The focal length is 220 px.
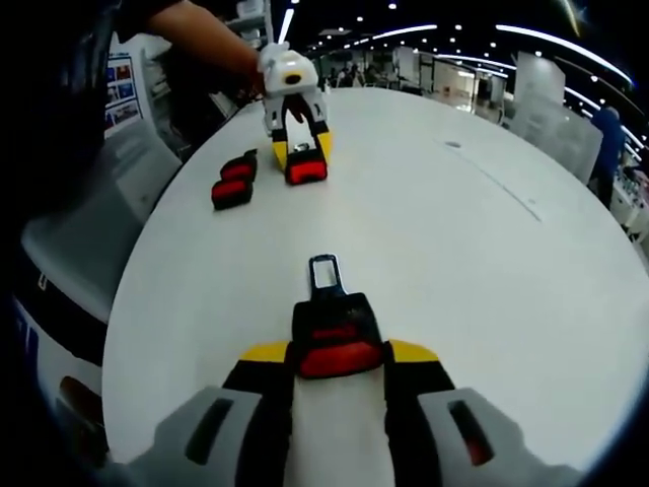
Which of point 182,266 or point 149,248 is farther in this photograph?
point 149,248

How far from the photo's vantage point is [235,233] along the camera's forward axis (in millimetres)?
208

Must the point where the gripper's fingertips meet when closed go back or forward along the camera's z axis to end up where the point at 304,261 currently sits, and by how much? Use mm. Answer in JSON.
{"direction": "forward", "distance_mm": 51}

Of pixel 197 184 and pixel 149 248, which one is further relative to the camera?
pixel 197 184

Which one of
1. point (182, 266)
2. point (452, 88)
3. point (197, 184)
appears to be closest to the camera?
point (182, 266)

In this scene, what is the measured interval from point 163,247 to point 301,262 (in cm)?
18.8

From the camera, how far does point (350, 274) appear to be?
164 mm

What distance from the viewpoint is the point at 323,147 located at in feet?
0.919

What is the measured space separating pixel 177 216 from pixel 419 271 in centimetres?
31.2

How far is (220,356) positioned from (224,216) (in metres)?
0.168

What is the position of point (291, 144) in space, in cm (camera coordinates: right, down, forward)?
(-8.1, -20.8, 38.6)

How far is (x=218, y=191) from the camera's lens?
0.226 m

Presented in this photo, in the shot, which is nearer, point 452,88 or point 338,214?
point 338,214

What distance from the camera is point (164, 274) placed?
176mm

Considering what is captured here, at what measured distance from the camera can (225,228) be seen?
0.711 feet

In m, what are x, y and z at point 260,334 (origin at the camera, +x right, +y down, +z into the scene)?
(-0.050, 0.059, 0.134)

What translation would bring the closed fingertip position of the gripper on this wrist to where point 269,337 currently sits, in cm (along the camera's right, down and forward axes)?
(-4.7, -0.2, 0.7)

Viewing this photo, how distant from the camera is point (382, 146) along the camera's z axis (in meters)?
0.346

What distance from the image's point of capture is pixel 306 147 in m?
0.351

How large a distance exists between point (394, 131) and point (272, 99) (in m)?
0.288

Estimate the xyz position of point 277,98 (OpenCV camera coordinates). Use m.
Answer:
(-0.081, -0.223, 0.254)

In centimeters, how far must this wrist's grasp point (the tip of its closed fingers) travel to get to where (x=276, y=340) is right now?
4.2

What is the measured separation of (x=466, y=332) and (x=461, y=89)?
6542 millimetres

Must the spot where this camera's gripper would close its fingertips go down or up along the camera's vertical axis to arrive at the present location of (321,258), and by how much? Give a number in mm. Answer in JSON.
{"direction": "up", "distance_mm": 54}

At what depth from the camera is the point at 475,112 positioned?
3.692 meters

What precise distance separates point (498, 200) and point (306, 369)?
11.88 inches

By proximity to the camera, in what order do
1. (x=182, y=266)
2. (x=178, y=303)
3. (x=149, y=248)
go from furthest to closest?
(x=149, y=248) > (x=182, y=266) > (x=178, y=303)
